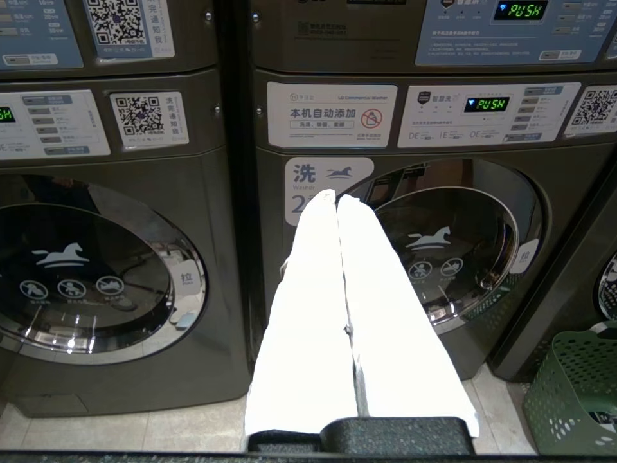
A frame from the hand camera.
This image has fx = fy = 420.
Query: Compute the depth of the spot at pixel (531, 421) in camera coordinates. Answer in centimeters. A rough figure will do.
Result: 125 centimeters, roughly.
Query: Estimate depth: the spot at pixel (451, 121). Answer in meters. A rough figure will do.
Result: The camera is 0.68 meters from the spot at pixel (451, 121).
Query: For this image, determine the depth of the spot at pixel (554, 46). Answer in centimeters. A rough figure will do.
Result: The depth is 62 centimeters.
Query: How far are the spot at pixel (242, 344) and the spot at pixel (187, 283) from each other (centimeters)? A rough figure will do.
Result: ~30 centimeters
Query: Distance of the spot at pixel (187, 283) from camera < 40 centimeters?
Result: no
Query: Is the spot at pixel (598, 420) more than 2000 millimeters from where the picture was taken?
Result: no
